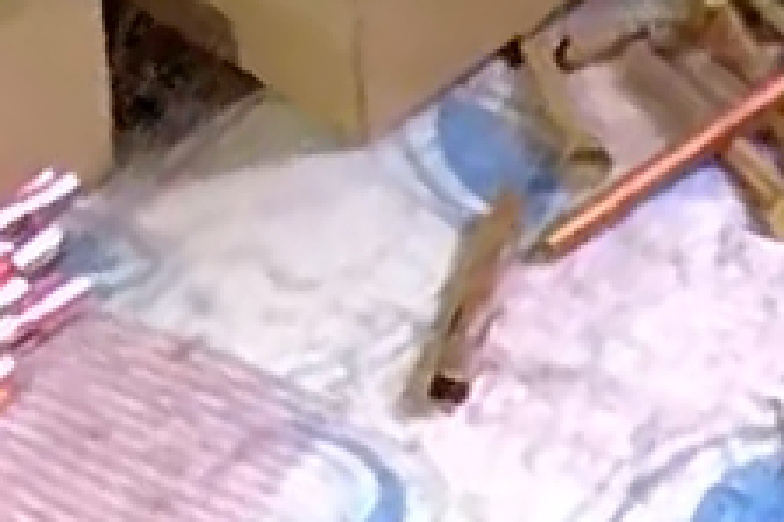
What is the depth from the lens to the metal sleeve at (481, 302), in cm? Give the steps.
Edge pixels: (508, 193), (435, 408)
Actual span across the view: about 6.3 cm
Span in pixels = sqrt((508 - 435)^2 + (408 - 193)^2) = 227 px
Focal length: about 1950 px
Depth = focal length * actual span / span in pixels = 1950 * 6.3 / 227 = 54.1 cm
